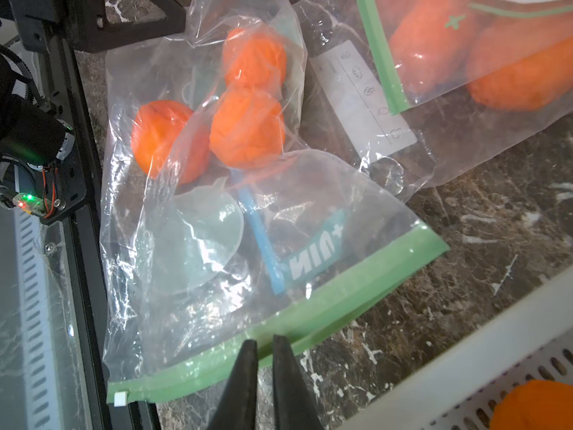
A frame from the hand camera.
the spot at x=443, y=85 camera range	7 in
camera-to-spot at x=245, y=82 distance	8 in
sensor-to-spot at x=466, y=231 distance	8 in
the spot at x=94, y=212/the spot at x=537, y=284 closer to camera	the spot at x=537, y=284
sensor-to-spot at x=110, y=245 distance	10 in
